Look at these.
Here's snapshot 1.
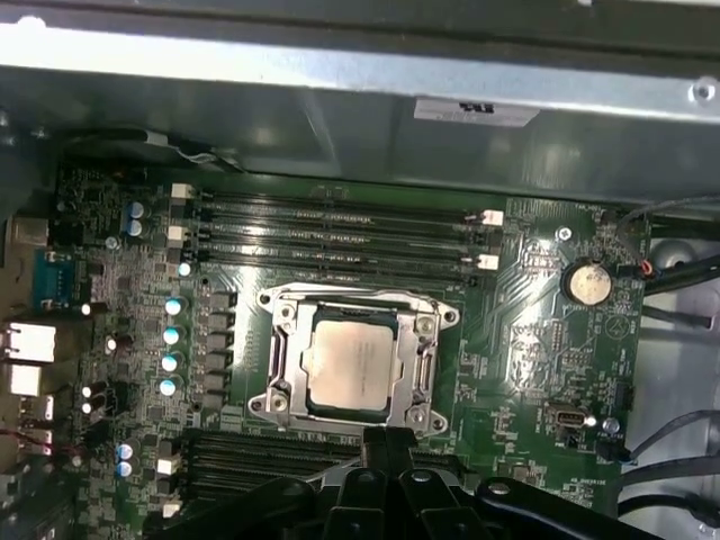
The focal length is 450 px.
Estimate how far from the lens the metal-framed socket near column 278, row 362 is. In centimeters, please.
22.8
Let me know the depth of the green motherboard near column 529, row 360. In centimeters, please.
22.9
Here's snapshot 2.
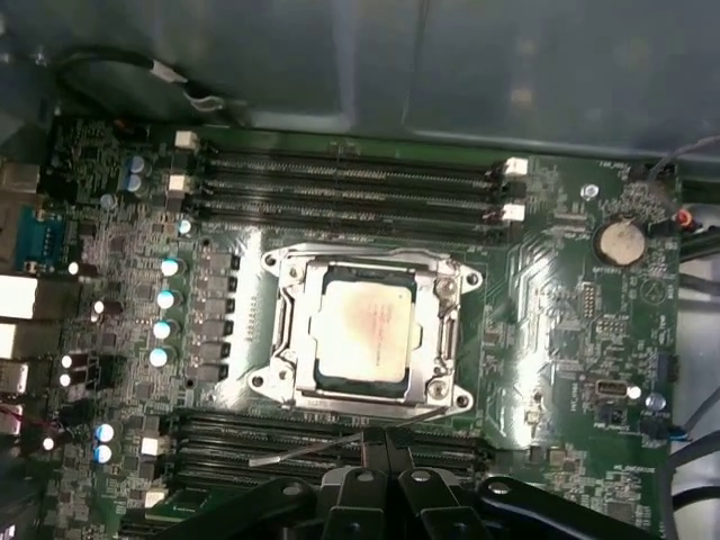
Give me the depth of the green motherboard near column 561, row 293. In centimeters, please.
20.9
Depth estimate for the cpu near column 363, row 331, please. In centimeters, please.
20.1
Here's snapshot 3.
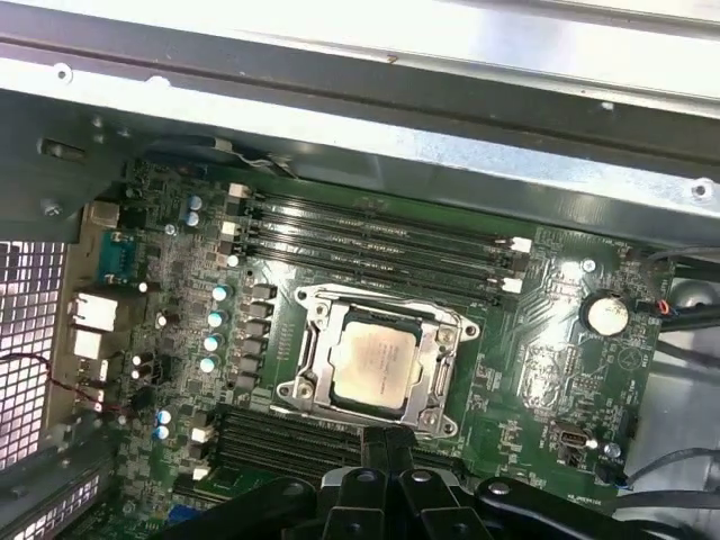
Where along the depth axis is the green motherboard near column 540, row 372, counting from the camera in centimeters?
24.2
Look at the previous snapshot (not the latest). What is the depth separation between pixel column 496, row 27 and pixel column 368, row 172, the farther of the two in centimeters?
8.4
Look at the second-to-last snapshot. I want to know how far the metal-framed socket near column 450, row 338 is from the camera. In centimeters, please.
20.2
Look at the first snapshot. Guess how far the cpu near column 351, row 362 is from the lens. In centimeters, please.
22.3
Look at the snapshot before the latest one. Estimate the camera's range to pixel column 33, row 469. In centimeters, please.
20.7
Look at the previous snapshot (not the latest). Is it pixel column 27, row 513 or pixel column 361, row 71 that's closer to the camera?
pixel column 361, row 71
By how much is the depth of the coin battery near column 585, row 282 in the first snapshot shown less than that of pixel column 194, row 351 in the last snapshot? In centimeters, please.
4.1
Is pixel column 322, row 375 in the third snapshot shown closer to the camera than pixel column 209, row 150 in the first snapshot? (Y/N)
N.
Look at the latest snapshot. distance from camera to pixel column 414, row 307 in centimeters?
24.4
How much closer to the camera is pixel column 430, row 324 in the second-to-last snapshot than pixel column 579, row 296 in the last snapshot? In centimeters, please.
3.6
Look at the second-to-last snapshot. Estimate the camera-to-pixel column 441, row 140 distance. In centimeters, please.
21.2
